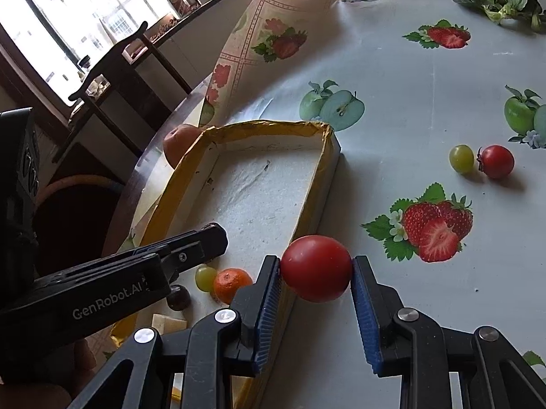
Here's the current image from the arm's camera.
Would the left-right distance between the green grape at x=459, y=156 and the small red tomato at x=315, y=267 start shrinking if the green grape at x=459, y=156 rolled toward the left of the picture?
yes

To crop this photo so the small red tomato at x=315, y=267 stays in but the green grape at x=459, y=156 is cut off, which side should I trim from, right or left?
right

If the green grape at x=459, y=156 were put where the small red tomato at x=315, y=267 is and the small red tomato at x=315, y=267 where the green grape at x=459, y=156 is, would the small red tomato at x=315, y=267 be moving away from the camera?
yes

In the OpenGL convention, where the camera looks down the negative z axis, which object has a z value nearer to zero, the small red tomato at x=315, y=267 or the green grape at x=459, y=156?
the small red tomato

